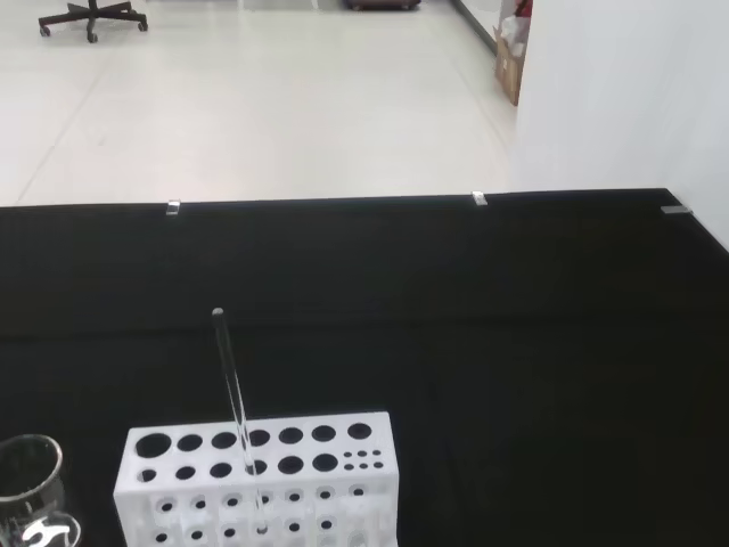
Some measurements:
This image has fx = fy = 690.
So how much further back is the point at column 535, row 140 than the rack located at column 259, row 480, then? (Unit: metres) -> 1.282
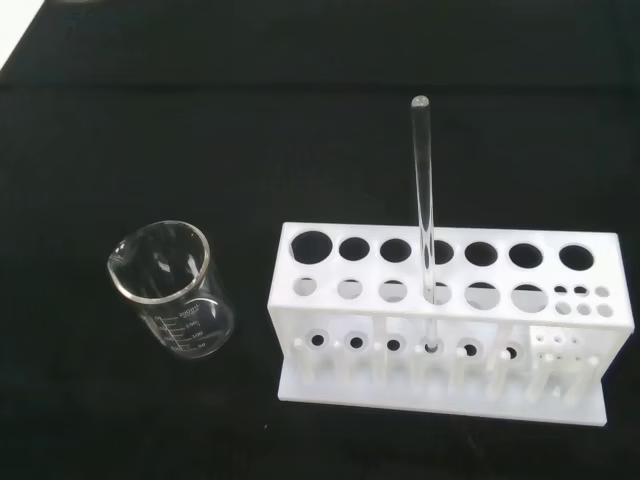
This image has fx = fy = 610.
So how much further back is the point at column 592, row 423 than the rod located at column 424, row 189, then? (Unit: metres) -> 0.107
